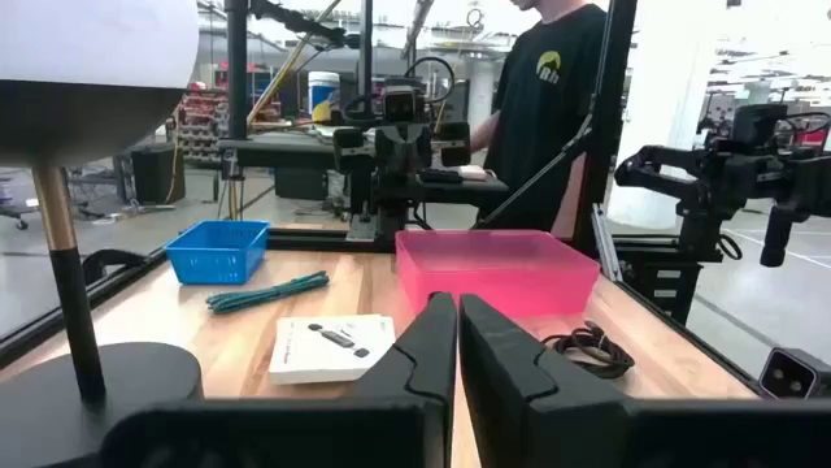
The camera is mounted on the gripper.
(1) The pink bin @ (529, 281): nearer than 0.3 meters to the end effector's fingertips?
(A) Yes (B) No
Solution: B
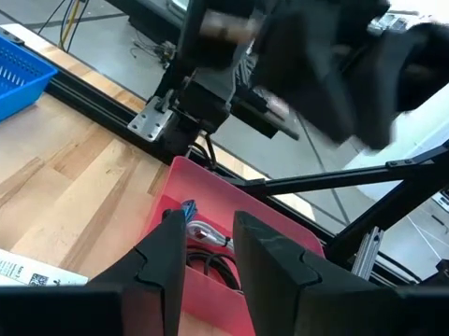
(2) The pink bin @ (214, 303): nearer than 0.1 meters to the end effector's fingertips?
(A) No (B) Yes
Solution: A
